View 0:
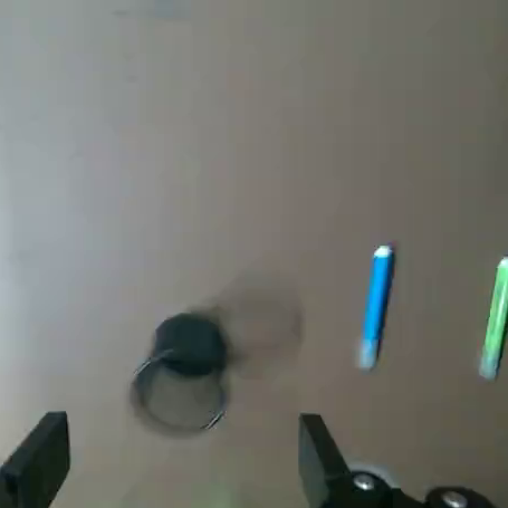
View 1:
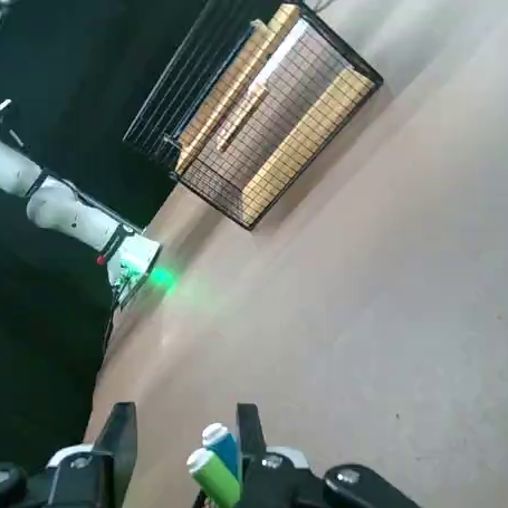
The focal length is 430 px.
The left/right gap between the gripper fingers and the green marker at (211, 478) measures 0.9 centimetres to the right.
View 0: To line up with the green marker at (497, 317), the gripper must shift right.
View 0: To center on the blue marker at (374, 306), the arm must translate right.
